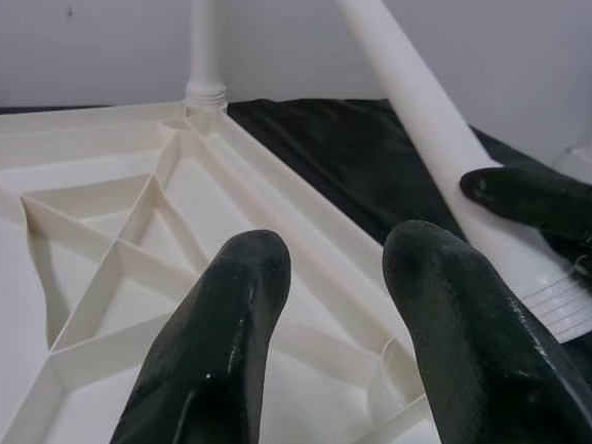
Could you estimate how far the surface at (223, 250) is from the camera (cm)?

8.7 cm.

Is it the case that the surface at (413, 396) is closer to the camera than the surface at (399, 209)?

Yes.

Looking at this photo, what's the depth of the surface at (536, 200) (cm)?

20.9 cm.

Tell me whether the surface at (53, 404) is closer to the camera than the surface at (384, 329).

Yes.

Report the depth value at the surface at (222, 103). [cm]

52.2 cm.

